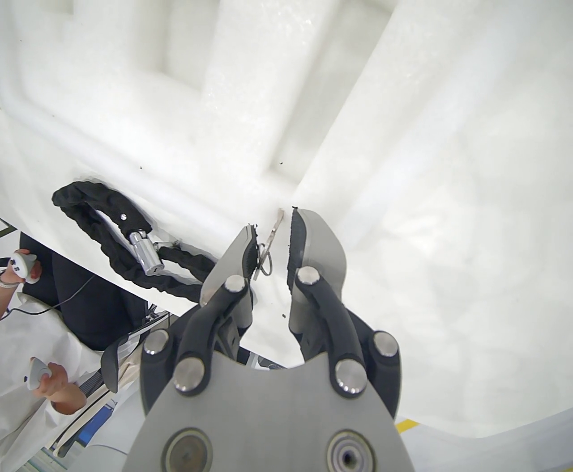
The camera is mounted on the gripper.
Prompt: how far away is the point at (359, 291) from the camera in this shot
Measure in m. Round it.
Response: 0.20 metres

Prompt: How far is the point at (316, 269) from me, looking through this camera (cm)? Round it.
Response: 8 centimetres

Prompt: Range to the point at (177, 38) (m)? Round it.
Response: 0.11 metres

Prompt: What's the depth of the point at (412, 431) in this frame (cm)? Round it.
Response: 140 centimetres

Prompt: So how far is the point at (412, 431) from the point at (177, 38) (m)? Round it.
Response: 2.32 metres

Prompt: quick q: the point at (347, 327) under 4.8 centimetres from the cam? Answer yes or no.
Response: No

